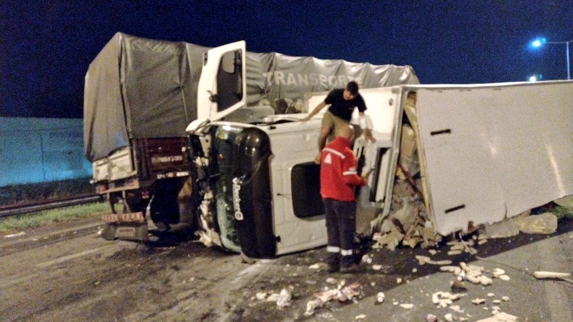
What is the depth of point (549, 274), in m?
3.99
